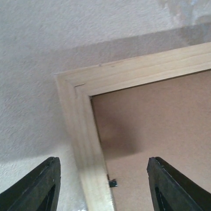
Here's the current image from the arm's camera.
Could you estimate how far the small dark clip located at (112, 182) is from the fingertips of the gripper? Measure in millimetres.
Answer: 23
